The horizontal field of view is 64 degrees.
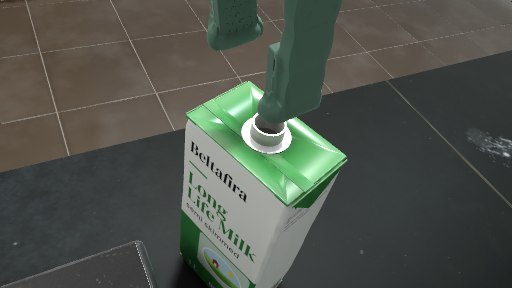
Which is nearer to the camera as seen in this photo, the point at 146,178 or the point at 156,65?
the point at 146,178

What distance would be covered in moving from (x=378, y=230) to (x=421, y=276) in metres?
0.063

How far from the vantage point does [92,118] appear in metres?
1.630

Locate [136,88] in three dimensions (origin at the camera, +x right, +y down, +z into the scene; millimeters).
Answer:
(-524, -243, 1785)

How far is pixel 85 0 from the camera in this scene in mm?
2167

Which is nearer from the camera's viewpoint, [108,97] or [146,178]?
[146,178]

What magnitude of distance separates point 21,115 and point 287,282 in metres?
1.532

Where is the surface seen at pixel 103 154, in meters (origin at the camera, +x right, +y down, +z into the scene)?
(-0.173, 0.012, 0.463)

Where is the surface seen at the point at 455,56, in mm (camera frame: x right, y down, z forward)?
(1181, -518, 2411)

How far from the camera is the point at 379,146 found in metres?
0.546

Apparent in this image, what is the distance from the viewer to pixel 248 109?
27.0cm

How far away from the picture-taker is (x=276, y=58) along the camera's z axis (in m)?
0.160

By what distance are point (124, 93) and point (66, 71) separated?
11.20 inches

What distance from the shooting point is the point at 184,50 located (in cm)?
202.1

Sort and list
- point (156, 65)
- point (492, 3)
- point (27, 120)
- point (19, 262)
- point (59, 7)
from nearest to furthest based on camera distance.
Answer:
point (19, 262) < point (27, 120) < point (156, 65) < point (59, 7) < point (492, 3)

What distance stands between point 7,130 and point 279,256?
1557mm

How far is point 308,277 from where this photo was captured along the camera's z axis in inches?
15.93

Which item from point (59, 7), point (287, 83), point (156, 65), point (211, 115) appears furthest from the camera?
point (59, 7)

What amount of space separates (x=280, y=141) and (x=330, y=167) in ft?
0.112

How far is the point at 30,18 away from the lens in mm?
1992

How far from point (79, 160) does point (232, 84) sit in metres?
1.489

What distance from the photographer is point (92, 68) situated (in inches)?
71.83

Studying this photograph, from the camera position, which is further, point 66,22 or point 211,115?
point 66,22
